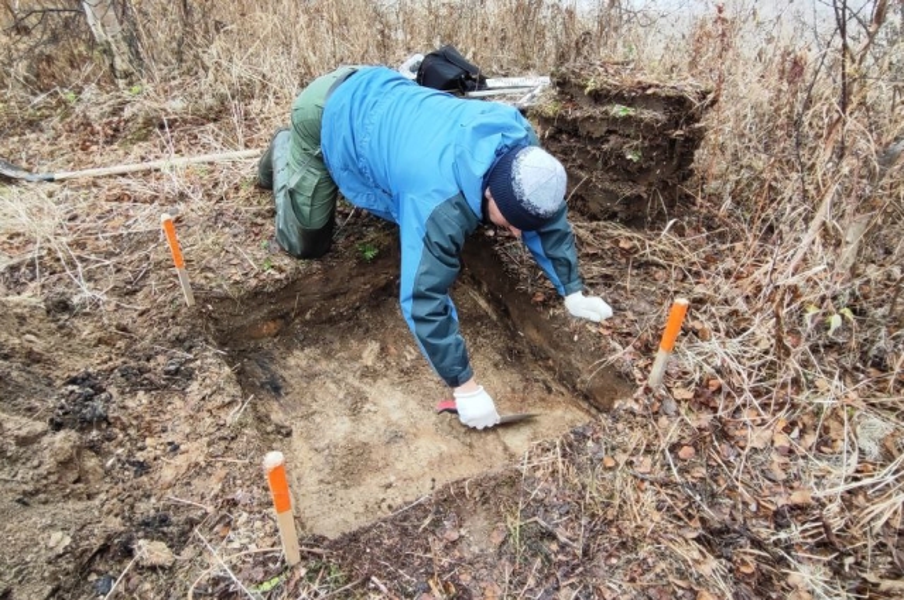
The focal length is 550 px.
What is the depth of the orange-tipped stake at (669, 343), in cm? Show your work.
Edge pixels: (683, 297), (652, 389)
Physical span ~ 38.8 cm
Span in pixels = sqrt((683 - 652)**2 + (389 - 297)**2) = 97 px
Depth = focal length * physical span / span in pixels = 550 * 38.8 / 97 = 220.0 cm
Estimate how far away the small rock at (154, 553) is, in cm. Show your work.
Edge pixels: (135, 554), (174, 554)
Physical span ~ 13.8 cm
Span in pixels = 174 - 135 = 39 px
Depth = focal length * physical span / span in pixels = 550 * 13.8 / 39 = 194.6 cm
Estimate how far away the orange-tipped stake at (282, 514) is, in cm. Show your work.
Edge pixels: (272, 450), (290, 565)
Physical span ~ 34.3 cm
Span in pixels = sqrt((290 - 272)**2 + (565 - 450)**2) = 116 px
Depth = focal length * physical span / span in pixels = 550 * 34.3 / 116 = 162.6 cm
